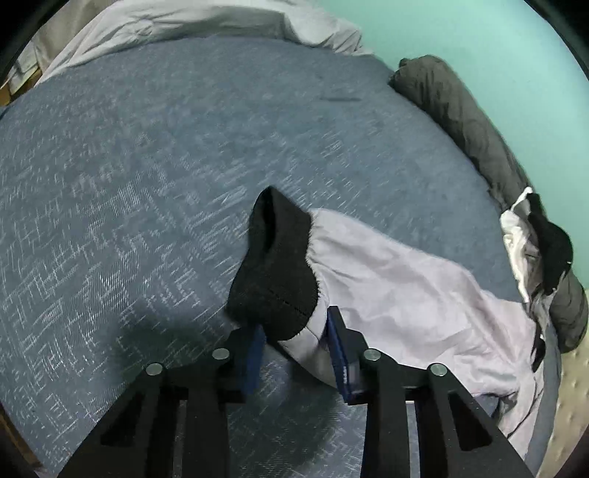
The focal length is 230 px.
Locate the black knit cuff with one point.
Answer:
(275, 273)

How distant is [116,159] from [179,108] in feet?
0.268

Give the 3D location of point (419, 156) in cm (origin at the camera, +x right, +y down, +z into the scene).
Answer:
(23.3, -17.8, 35.6)

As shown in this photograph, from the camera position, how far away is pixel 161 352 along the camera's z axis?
3.79 inches

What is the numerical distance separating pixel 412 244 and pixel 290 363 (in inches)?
6.51

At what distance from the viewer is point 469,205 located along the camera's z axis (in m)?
0.385

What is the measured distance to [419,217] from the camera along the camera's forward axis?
24.2 cm

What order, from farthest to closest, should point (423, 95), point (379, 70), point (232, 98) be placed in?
point (379, 70), point (423, 95), point (232, 98)

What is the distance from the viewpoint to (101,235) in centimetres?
10.4

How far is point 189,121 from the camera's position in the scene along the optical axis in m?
0.161

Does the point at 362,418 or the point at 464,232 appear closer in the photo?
the point at 362,418

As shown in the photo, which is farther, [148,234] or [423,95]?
[423,95]

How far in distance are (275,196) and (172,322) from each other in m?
0.099

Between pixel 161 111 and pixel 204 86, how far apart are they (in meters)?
0.073

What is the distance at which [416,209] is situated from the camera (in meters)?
0.247

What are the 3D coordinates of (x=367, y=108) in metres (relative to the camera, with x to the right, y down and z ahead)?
(0.139, -0.273, 0.359)

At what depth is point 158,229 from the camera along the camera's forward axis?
12.1 centimetres

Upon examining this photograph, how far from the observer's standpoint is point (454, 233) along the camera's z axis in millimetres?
280
